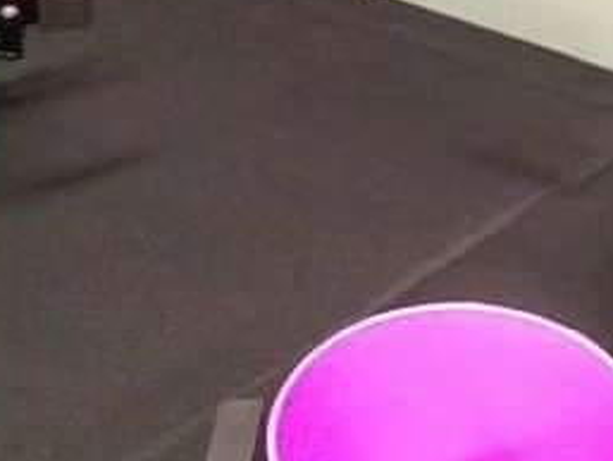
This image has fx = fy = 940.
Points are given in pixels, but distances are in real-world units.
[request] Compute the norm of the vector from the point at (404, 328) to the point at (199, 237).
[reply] 0.205 metres
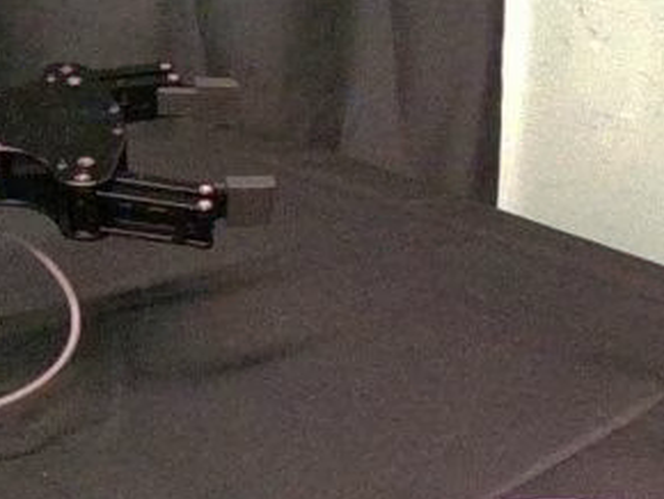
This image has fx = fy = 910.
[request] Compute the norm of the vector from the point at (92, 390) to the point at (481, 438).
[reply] 0.175 metres
